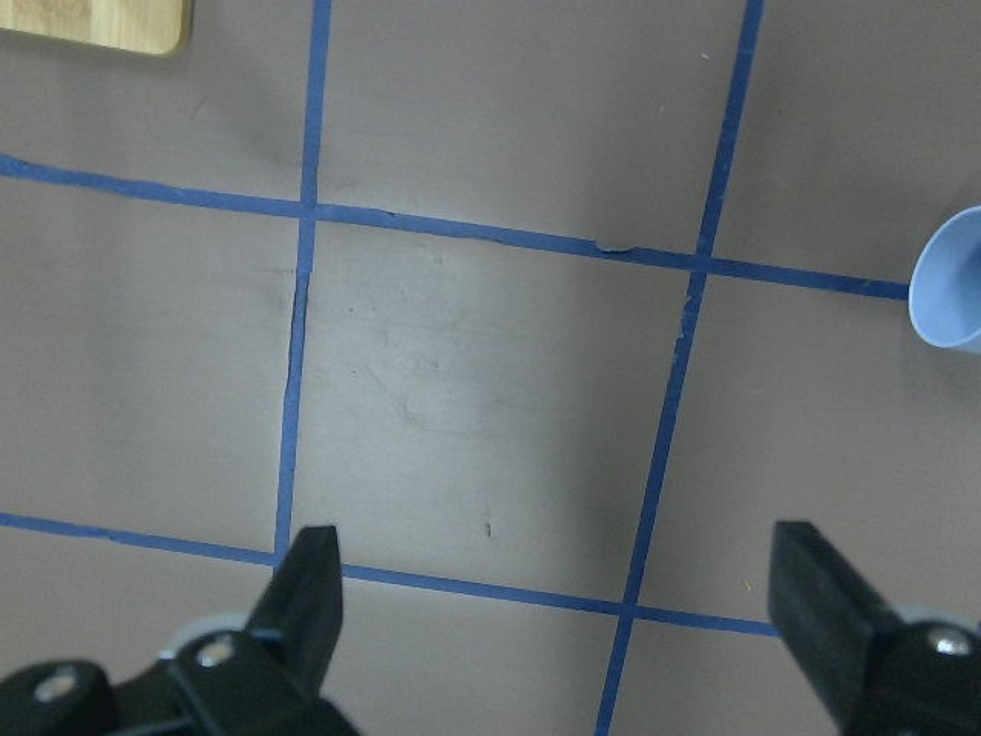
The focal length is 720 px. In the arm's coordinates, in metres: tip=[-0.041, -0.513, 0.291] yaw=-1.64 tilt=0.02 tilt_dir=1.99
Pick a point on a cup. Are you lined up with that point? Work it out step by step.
Cup: at (944, 287)
Spot straight below the gripper: (541, 327)
Error right in the image ≈ 0.238 m
Error up in the image ≈ 0.023 m
Image right, in the arm's axes = (cos(yaw), sin(yaw)) = (cos(-1.64), sin(-1.64)) = (-0.069, -0.998)
Image up, in the arm's axes = (-sin(yaw), cos(yaw)) = (0.998, -0.069)
Move = error right × image right + error up × image up = 0.238 × (-0.069, -0.998) + 0.023 × (0.998, -0.069) = (0.007, -0.239) m
Target = tip + move = (-0.041, -0.513) + (0.007, -0.239) = (-0.034, -0.752) m
Distance to move = √(0.007² + (-0.239)²) = 0.239 m
Lined up (within 0.02 m)? 0.239 ≥ 0.02, so no
